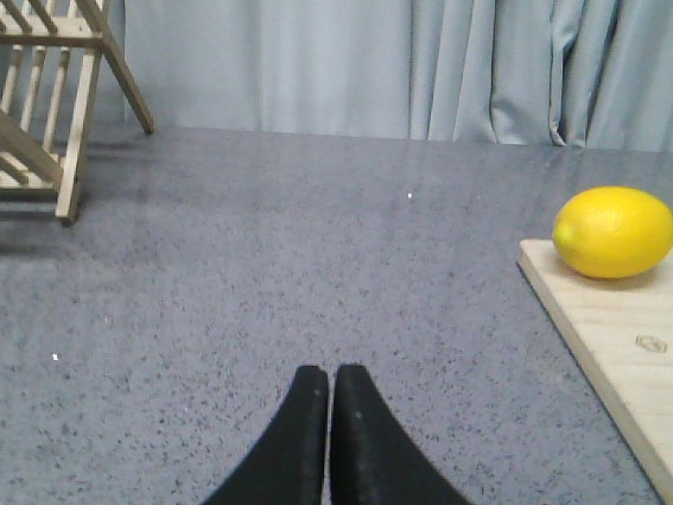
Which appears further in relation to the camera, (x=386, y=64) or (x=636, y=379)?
(x=386, y=64)

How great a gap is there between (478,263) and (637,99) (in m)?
0.450

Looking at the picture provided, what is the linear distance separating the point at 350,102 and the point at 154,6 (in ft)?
0.855

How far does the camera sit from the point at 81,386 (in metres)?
0.324

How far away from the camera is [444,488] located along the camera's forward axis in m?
0.075

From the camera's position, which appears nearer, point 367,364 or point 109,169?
point 367,364

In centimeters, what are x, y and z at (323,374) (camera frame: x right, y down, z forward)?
(-0.2, 2.3, 11.1)

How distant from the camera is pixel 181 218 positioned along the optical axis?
0.522m

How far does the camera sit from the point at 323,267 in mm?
456

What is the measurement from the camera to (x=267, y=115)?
0.770 meters

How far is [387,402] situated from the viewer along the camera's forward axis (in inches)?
12.82

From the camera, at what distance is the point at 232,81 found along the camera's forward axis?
743mm

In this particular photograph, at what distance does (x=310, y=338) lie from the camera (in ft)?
1.226

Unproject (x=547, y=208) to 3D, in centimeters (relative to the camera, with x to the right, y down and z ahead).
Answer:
(21.1, -4.4, 58.8)

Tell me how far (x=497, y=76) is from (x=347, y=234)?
0.373m

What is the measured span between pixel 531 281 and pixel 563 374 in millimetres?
103
